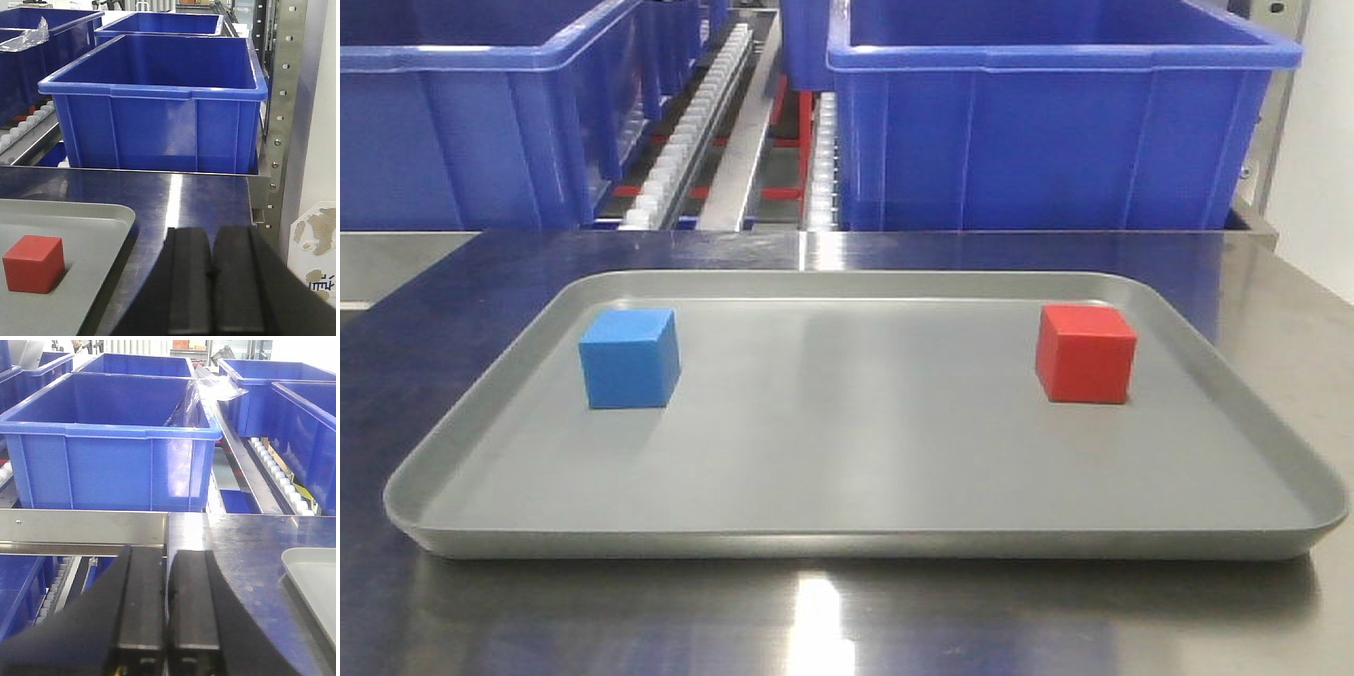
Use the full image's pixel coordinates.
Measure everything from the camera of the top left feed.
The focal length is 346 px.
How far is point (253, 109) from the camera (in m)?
0.54
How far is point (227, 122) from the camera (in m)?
0.55
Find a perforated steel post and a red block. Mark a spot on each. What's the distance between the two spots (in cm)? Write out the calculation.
Perforated steel post: pixel (284, 106), depth ≈ 67.4 cm
Red block: pixel (34, 262), depth ≈ 29.1 cm
Gap in the image plane ≈ 34.5 cm
Depth gap = 67.4 - 29.1 = 38.3 cm
Distance = √(gap in the image plane² + depth gap²) = √(34.5² + 38.3²) = 51.5 cm
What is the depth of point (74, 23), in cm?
114.2
